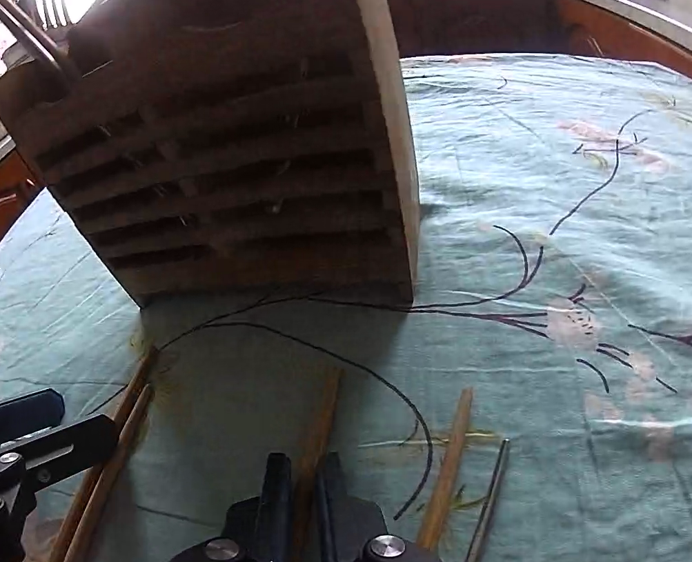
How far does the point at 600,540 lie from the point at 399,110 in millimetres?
138

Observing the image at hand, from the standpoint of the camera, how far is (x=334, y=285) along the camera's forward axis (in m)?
0.165

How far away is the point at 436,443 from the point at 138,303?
5.86 inches

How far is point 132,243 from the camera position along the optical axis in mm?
156

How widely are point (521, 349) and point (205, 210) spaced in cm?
11.4

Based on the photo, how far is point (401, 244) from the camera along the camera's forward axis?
5.39 inches

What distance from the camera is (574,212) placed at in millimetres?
169

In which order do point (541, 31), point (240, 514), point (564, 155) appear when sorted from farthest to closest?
point (541, 31) → point (564, 155) → point (240, 514)

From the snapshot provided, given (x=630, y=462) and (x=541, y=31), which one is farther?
(x=541, y=31)

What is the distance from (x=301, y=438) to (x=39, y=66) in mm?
172

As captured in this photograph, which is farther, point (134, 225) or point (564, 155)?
point (564, 155)

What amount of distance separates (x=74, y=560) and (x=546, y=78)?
41.5 cm

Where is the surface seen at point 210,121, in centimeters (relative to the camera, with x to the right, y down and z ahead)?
(-3.8, -4.8, 11.4)

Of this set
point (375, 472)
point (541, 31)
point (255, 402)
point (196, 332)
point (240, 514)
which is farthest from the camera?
point (541, 31)

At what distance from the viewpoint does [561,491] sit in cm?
9.2

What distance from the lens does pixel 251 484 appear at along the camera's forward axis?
113 millimetres

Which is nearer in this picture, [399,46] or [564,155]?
[564,155]

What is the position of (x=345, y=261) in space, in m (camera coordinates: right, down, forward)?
(0.000, -0.007, 0.147)

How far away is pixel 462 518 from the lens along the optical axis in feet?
0.308

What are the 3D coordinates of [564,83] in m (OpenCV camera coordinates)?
(0.176, -0.165, 0.282)

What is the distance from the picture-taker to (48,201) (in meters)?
0.367

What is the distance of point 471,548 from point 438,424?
0.038 m

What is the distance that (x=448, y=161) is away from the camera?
217mm
